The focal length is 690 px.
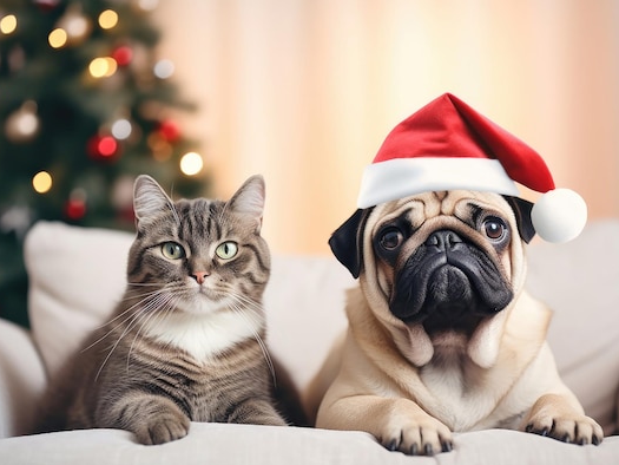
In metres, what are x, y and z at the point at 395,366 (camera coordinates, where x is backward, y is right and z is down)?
(-1.38, 0.17, 0.27)

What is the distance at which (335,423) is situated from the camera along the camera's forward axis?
4.36ft

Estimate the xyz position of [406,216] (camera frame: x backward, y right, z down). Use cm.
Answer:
(-132, 18, -3)

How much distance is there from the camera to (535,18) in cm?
323

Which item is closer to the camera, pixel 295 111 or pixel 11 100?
pixel 11 100

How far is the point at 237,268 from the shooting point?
4.60 ft

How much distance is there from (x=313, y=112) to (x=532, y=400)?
2.38 metres

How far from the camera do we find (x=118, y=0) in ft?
10.2

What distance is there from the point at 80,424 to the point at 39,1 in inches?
84.7

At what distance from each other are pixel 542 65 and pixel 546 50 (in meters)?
0.07

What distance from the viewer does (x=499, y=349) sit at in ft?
4.50

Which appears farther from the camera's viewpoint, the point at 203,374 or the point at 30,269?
the point at 30,269

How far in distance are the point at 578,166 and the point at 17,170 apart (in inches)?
97.4

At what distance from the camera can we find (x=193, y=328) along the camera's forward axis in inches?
54.2

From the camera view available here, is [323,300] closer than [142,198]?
No

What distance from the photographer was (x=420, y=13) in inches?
133

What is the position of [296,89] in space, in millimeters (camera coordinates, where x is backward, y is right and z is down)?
(-3520, -66, -727)

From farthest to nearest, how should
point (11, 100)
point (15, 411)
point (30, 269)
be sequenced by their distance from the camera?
point (11, 100), point (30, 269), point (15, 411)

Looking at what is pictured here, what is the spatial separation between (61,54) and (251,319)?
2014 millimetres

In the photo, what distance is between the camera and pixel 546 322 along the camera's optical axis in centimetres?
146

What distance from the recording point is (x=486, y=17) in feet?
10.8

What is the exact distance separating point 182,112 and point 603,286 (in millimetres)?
2089

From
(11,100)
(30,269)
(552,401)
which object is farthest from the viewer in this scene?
(11,100)
